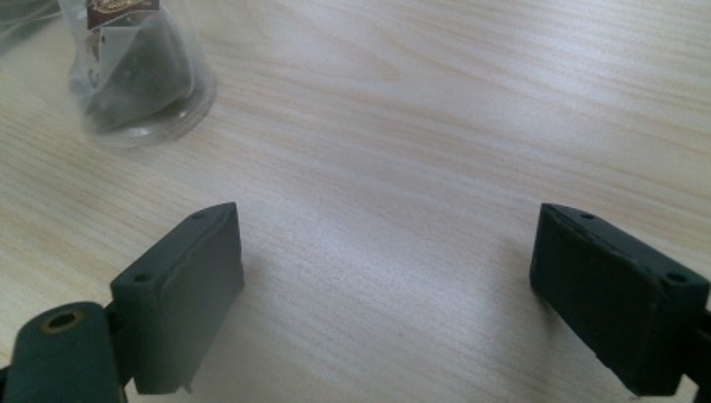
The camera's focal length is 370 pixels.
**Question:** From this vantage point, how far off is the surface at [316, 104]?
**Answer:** 14.4 cm

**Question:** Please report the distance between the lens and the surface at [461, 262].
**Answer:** 11.3 cm

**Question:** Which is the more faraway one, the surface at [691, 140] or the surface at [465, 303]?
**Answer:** the surface at [691, 140]

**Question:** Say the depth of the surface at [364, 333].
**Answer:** 10.4 cm

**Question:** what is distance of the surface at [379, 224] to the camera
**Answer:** 12.0 cm

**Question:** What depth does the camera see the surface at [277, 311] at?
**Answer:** 10.7 cm

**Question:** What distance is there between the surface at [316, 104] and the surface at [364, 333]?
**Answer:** 8.8 cm

